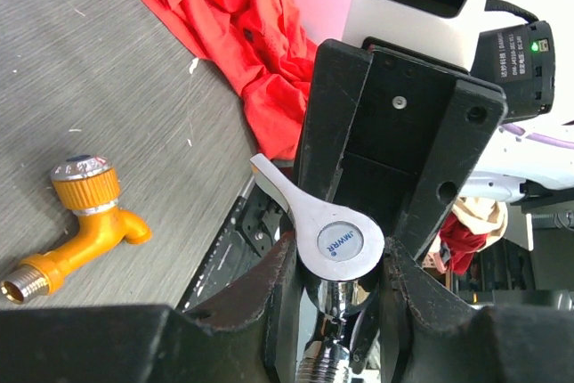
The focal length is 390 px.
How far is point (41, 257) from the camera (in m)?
0.24
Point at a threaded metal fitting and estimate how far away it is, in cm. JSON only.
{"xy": [24, 285], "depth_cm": 22.8}
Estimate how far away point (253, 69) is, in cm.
48.9
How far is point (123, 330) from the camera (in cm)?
3.6
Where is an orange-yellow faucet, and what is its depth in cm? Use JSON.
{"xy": [84, 178], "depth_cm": 25.6}
